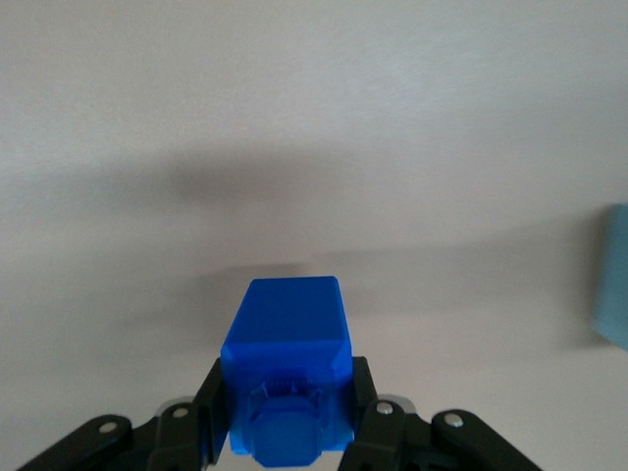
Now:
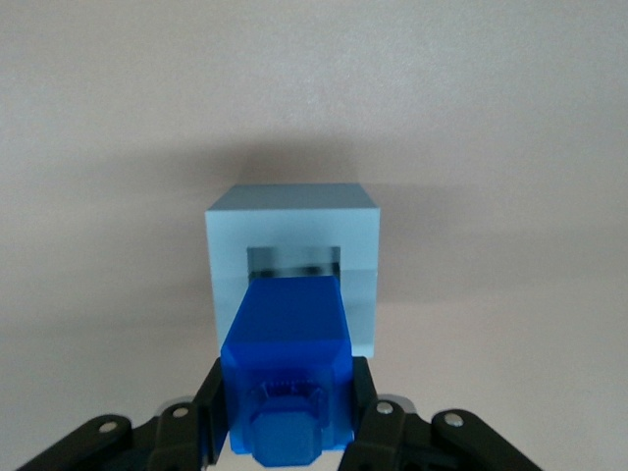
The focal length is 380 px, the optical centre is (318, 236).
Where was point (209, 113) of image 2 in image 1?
[584, 130]
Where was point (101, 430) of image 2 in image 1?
on the gripper
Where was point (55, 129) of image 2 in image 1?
[424, 153]
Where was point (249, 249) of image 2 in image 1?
out of view
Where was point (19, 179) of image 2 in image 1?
[376, 208]
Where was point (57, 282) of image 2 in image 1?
[392, 316]
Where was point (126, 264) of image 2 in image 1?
[467, 293]
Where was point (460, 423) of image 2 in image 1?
on the gripper
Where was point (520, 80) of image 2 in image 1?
out of view
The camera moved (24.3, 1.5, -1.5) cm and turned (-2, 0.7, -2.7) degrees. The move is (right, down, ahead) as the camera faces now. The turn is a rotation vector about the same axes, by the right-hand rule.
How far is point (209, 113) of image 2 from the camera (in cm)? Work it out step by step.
Match in image 1: (584, 130)
Lens distortion: small
Without the rotation = (584, 130) rotated by (2, -0.7, 2.7) degrees = (585, 129)
Shift in x = 585 - 209 = 376 px
Pixels from centre = 585 - 318 = 267 px
Depth = (focal length * move right - pixels from centre * move ahead) / shift = (380 * 24.3 - 267 * (-1.5)) / 376 = (9234 - (-400.5)) / 376 = 9634.5 / 376 = 25.6 cm
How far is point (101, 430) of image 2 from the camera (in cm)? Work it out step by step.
Match in image 1: it moves with the camera, so can't triangulate
Estimated depth ≈ 9.9 cm
